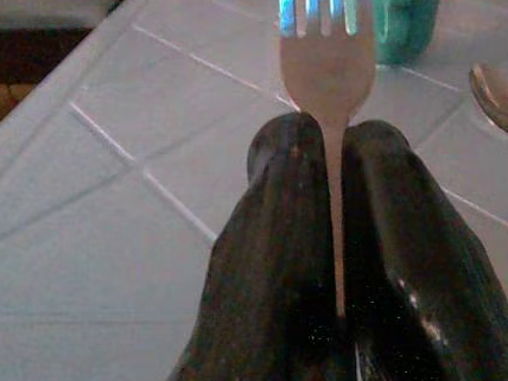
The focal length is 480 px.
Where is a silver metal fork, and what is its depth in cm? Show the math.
Pixel: (326, 69)
Opposite edges: (286, 88), (372, 84)
Size in the image = sqrt((372 - 286)^2 + (88 - 84)^2) = 86 px
Real size: about 1.9 cm
Distance from the camera = focal length * real size / size in the image = 480 * 1.9 / 86 = 10.6 cm
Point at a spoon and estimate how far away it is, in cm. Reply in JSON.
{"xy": [506, 105], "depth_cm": 29.0}
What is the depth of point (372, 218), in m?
0.068
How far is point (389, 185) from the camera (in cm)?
7.1
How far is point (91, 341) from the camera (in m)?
0.165
